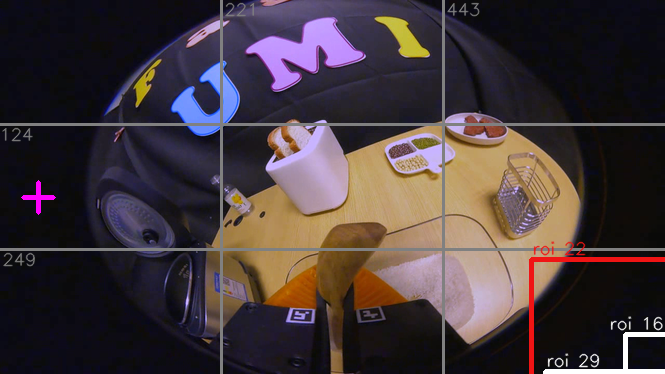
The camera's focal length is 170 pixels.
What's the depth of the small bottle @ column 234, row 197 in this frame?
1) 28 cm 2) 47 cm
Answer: 2
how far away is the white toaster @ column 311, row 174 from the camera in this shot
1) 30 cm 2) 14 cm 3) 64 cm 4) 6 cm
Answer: 1
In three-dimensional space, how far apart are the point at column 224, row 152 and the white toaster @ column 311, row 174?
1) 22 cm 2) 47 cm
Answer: 2
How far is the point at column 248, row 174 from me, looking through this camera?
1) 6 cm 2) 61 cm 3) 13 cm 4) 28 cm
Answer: 2
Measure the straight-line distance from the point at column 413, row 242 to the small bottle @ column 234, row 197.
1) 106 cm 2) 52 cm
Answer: 2
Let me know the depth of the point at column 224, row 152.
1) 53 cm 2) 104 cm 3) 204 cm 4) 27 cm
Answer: 1
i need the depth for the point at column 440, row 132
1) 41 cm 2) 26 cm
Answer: 1
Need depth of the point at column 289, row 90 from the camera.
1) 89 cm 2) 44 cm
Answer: 2
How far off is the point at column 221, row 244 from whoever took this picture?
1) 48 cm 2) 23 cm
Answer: 1
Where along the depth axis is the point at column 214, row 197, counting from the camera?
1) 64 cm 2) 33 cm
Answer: 1
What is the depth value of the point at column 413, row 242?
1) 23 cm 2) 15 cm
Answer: 1
